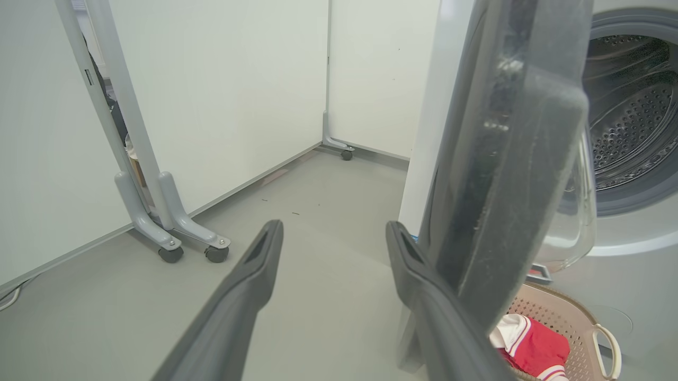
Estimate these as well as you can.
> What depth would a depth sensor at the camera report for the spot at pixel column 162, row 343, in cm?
43.9 cm.
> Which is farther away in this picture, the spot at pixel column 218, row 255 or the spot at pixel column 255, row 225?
The spot at pixel column 255, row 225.
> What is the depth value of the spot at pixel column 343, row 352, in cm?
50.6 cm.
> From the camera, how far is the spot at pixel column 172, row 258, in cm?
60.7 cm.
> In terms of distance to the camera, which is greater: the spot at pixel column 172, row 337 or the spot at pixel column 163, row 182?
The spot at pixel column 163, row 182.
